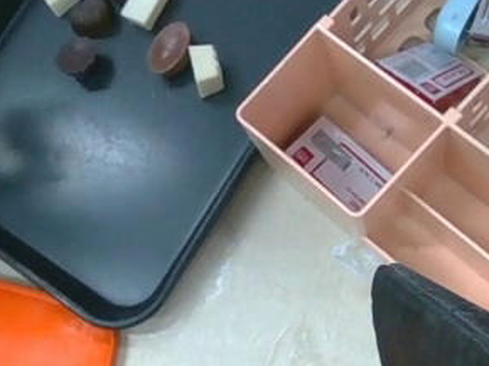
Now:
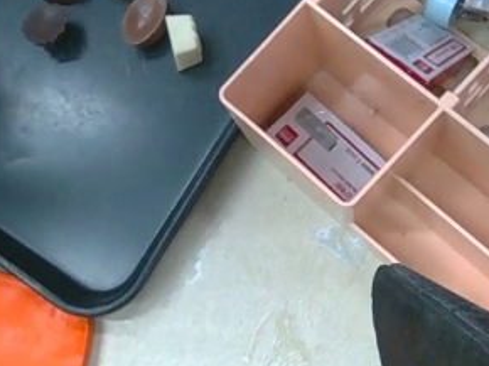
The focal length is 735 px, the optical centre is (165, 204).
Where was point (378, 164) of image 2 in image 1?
[387, 179]
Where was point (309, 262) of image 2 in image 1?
[325, 277]
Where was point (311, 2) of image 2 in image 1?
[322, 28]
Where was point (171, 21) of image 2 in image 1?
[193, 51]
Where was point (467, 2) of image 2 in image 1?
[474, 29]
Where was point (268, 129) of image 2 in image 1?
[286, 149]
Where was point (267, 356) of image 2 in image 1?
out of view
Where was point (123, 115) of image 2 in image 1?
[150, 140]
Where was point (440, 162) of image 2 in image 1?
[451, 181]
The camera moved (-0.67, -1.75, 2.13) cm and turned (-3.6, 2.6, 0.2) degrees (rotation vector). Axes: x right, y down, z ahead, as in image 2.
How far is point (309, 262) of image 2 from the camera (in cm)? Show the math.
Match in image 1: (325, 277)
Lens distortion: small
Without the rotation = (325, 277) rotated by (3.6, -2.6, -0.2) degrees = (290, 230)
Disparity in y = 230 - 262 = -32 px
Pixels from centre = 230 - 204 = 26 px
Depth = (focal length * move down - pixels from centre * move ahead) / disparity = (735 * (-1.75) - 26 * 2.13) / (-32) = (-1286.25 - 55.38) / (-32) = -1341.63 / (-32) = 41.9 cm
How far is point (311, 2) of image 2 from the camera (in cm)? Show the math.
Match in image 1: (322, 28)
Lens distortion: small
Without the rotation = (322, 28) rotated by (3.6, -2.6, -0.2) degrees = (289, -20)
Disparity in x = 289 - 311 = -22 px
Pixels from centre = 289 - 165 = 124 px
Depth = (focal length * move right - pixels from centre * move ahead) / disparity = (735 * (-0.67) - 124 * 2.13) / (-22) = (-492.45 - 264.12) / (-22) = -756.57 / (-22) = 34.4 cm
